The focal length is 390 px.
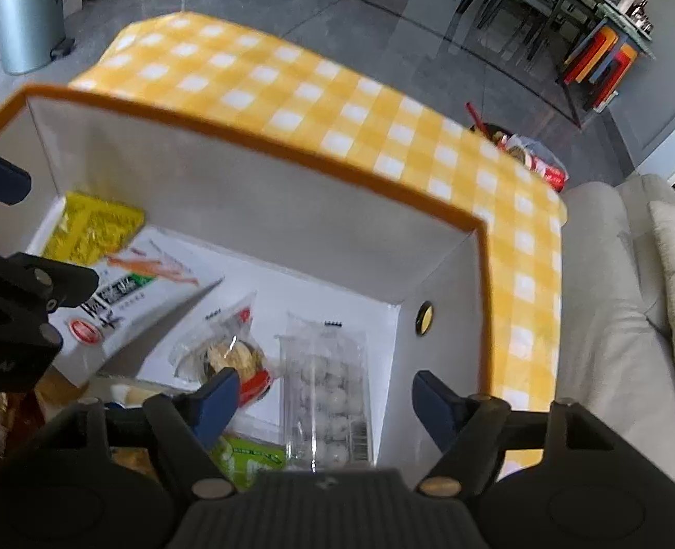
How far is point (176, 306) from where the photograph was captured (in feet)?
0.718

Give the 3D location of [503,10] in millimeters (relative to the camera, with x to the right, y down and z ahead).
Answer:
(1458, -2308, 2565)

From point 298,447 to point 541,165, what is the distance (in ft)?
2.451

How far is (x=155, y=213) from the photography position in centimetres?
24.8

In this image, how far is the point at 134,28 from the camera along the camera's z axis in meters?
0.447

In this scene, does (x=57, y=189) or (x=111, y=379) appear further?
(x=57, y=189)

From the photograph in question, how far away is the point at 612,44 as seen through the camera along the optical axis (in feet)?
5.045

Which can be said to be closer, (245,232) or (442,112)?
(245,232)

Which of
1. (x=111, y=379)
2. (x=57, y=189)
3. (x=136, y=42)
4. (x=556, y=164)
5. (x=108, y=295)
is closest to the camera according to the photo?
(x=111, y=379)

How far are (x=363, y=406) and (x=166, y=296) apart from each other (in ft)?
0.444

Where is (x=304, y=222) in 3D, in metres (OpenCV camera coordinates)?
(-0.020, -0.031, 0.230)

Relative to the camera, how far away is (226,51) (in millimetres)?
400

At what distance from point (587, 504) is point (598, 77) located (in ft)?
8.909

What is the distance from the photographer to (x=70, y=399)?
14.3 cm

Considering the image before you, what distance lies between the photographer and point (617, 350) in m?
0.420

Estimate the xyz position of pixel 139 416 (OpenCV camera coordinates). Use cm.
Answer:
(-4.7, 3.3, 7.9)

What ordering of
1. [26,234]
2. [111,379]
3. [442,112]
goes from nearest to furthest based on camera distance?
[111,379]
[26,234]
[442,112]

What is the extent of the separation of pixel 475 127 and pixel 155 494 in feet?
2.972

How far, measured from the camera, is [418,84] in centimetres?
133.3

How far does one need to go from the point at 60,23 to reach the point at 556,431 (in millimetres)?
1437

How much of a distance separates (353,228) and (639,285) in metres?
0.539

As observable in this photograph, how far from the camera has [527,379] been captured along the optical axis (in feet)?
0.990
